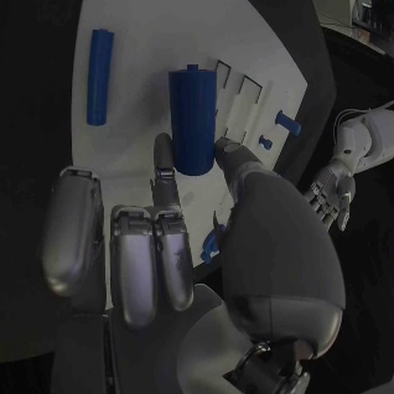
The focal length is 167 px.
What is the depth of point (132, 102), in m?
0.121
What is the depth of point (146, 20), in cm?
9.5
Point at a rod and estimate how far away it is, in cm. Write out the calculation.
Pixel: (99, 78)
Endpoints: (94, 126), (102, 31)
Span in the image = √((102 - 94)² + (126 - 31)²) = 95 px
True span ≈ 5.0 cm
Depth = focal length × true span / span in the image = 167 × 5.0 / 95 = 8.8 cm
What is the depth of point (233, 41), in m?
0.144
